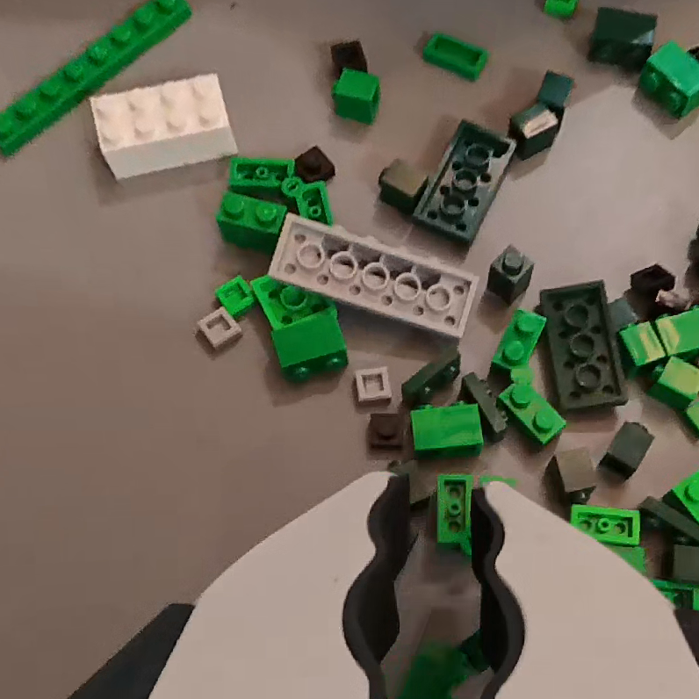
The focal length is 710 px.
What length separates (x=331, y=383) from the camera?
0.179 metres

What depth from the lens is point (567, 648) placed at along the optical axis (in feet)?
0.256

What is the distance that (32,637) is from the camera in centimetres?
15.6

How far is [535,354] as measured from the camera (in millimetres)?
177

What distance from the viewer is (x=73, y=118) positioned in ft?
0.725

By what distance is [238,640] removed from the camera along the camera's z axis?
8.4cm
